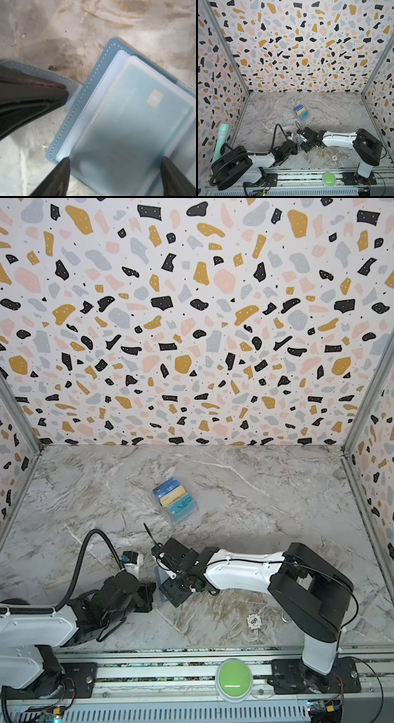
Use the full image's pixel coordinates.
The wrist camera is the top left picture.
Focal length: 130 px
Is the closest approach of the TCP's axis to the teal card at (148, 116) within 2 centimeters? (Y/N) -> N
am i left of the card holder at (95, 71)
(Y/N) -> N
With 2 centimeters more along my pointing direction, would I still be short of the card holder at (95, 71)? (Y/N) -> Y
